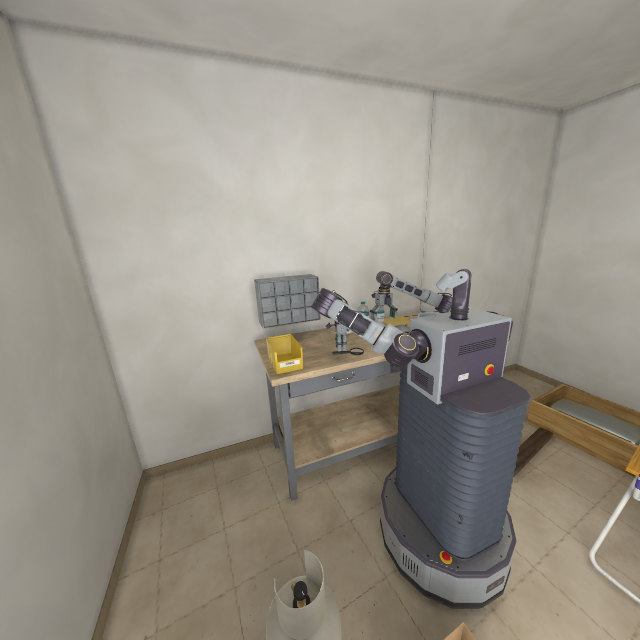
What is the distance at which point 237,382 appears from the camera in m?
1.953

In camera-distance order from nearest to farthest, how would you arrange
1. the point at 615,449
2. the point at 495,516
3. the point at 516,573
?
1. the point at 495,516
2. the point at 516,573
3. the point at 615,449

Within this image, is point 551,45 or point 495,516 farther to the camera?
point 551,45

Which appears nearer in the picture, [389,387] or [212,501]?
[212,501]

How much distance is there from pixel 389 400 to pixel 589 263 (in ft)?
6.929

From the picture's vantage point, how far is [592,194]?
2267 mm

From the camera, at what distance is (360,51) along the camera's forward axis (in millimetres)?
1470

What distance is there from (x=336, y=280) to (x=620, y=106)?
2.517 meters

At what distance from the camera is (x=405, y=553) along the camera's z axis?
3.906 feet

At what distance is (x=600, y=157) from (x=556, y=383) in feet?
6.634

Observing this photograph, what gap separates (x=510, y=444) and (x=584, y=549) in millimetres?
975

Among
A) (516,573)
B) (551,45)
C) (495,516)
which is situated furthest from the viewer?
(551,45)

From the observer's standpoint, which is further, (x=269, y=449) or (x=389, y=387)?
(x=389, y=387)

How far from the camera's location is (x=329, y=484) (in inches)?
69.86

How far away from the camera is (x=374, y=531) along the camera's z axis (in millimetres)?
1481

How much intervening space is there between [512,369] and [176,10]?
3.881 m

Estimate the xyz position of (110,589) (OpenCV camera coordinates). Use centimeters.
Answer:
(-95.8, 123.3, 124.1)

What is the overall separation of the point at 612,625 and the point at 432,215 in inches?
92.66

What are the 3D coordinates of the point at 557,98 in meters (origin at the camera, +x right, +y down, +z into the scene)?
(1.860, -1.735, 2.124)

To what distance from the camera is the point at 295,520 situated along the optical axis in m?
1.559

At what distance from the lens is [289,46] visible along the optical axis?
1.406m

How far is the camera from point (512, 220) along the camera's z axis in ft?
8.208

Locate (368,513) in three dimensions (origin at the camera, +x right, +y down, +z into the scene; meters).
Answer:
(0.282, 1.126, 1.578)
